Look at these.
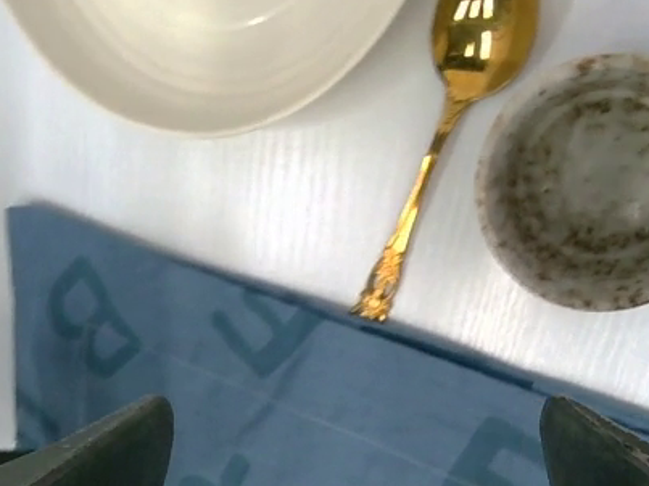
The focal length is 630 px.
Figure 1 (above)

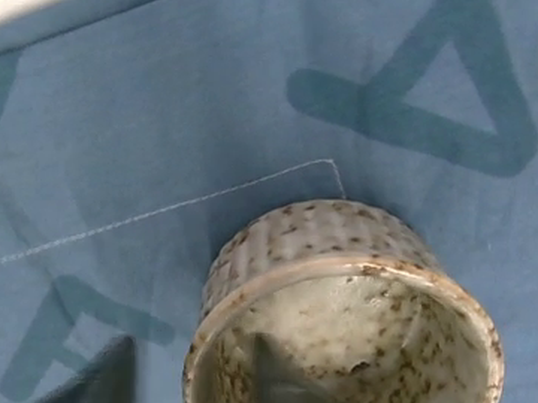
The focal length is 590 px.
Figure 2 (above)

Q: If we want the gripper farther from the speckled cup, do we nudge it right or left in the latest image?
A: Left
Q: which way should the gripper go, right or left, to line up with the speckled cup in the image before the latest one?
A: Right
